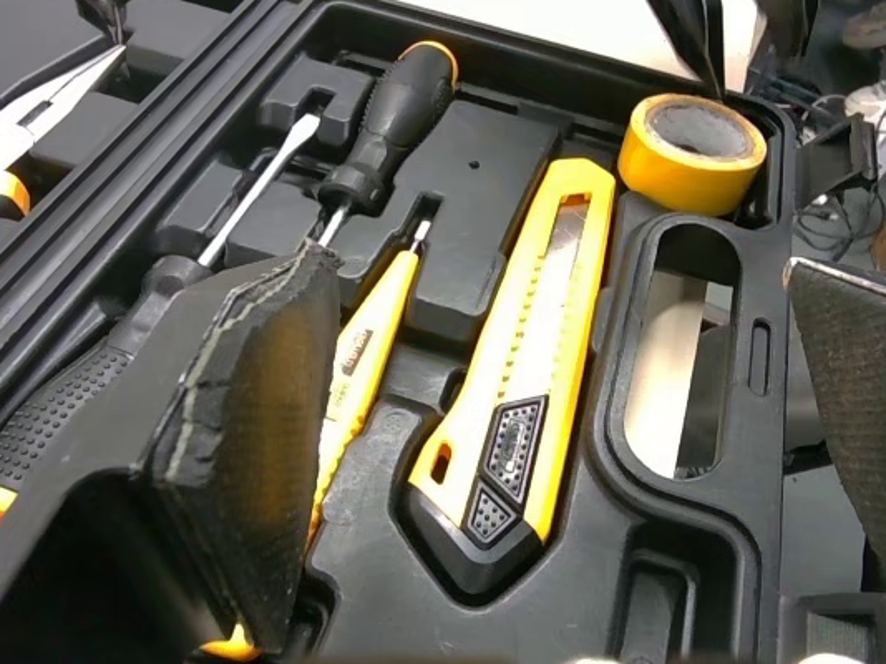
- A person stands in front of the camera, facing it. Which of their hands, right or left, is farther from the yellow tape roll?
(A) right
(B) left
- (A) right
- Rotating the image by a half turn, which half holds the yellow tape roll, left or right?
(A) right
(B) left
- (B) left
